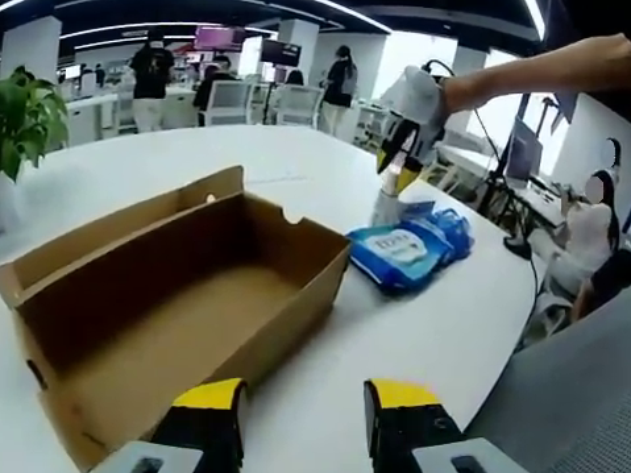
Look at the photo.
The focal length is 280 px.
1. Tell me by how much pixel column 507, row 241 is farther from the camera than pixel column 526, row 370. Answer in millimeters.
355
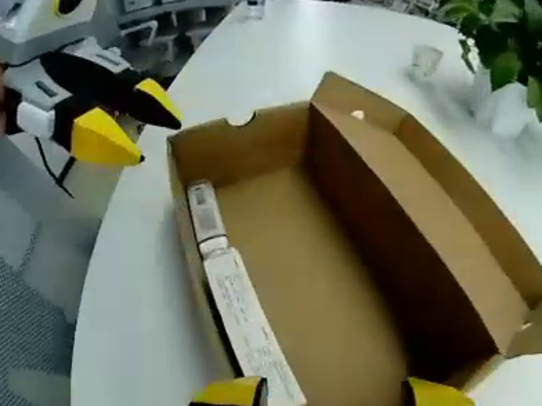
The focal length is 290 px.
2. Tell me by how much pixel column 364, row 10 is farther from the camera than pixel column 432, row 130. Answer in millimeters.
706
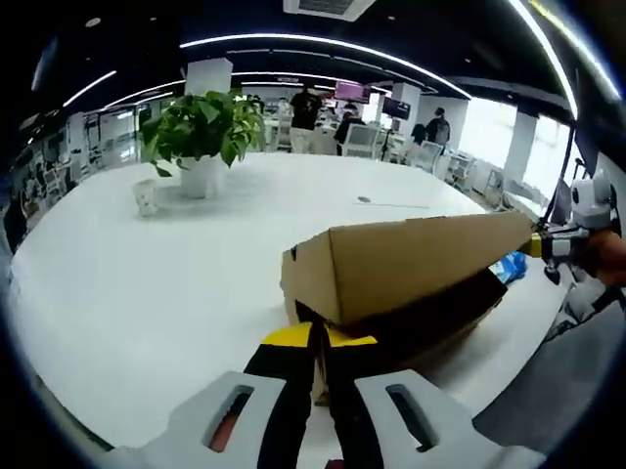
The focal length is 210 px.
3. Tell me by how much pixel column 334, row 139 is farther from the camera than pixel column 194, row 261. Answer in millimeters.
2493
